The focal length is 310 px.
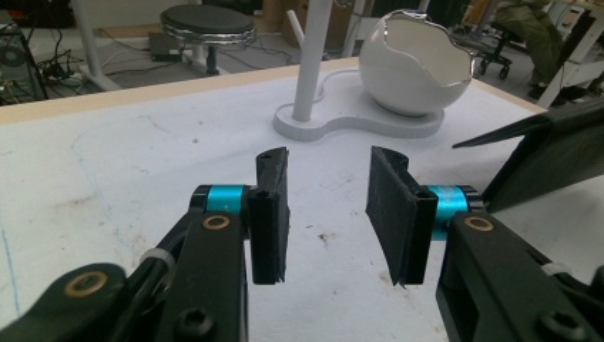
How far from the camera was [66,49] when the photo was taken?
173.0 cm

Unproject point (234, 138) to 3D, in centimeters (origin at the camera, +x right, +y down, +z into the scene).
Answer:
(-6.8, -3.2, 31.1)

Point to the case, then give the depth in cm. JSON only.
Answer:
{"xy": [563, 150], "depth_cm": 24.6}

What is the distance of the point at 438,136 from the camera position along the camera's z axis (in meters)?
0.391

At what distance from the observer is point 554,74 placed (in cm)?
250.2

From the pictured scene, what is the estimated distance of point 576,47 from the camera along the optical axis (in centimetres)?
225.3

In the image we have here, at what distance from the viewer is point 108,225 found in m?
0.208

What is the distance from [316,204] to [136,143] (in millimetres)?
173

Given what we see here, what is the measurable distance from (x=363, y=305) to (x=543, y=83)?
3223 mm

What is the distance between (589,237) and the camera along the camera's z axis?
283 millimetres

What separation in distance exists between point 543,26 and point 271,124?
3055 mm

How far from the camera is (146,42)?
211.6 cm

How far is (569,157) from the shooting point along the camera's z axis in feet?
0.869

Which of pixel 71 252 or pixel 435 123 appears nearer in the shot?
pixel 71 252

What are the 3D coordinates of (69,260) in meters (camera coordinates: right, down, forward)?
(-0.140, 0.054, 0.184)

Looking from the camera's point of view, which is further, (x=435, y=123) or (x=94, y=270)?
(x=435, y=123)

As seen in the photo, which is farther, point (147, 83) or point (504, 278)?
point (147, 83)

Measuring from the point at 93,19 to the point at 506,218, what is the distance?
70.79 inches
